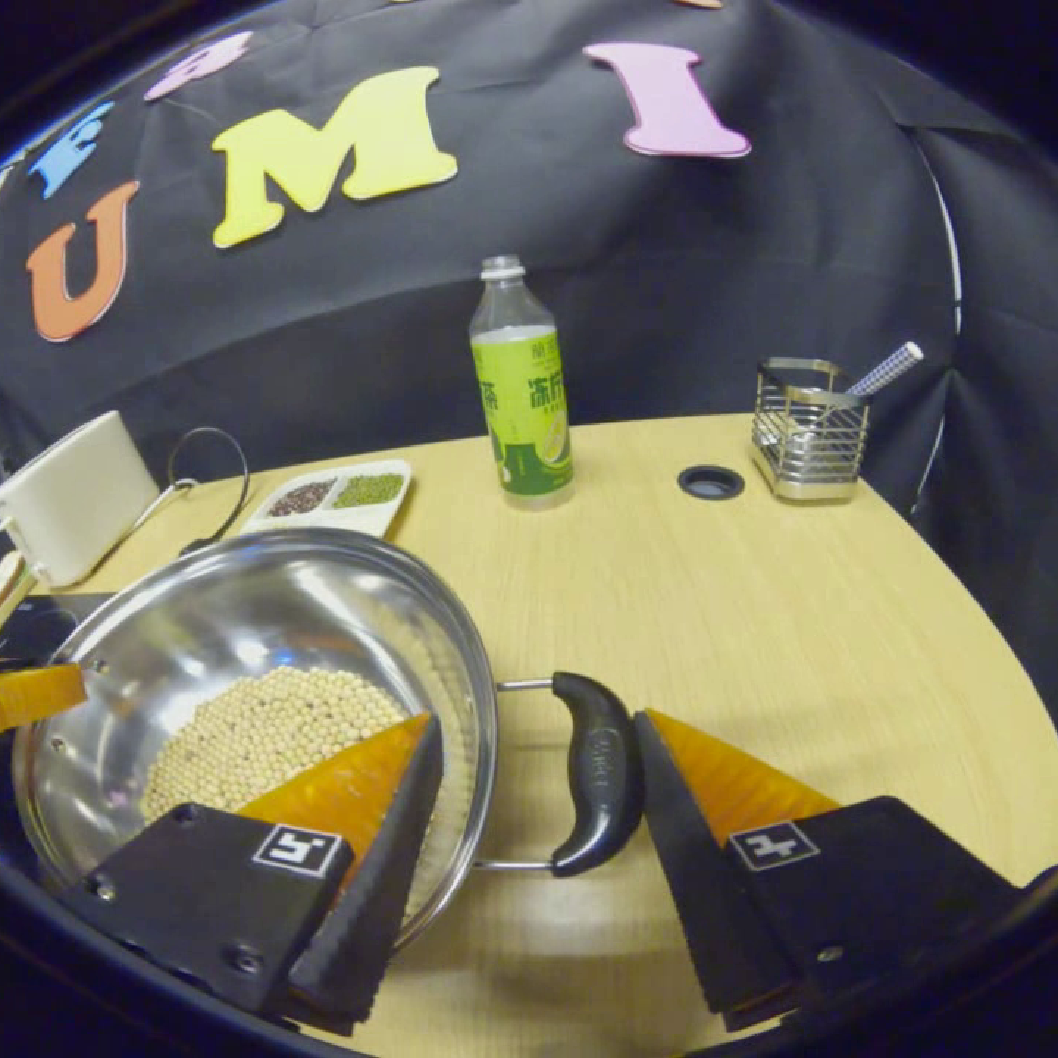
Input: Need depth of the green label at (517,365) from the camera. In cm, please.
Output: It's about 29.6 cm away.
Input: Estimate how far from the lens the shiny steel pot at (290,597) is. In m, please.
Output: That's 0.234 m.
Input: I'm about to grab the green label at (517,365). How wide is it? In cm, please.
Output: About 5.7 cm across.
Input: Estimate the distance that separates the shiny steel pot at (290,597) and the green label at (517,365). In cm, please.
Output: It's about 21.7 cm.
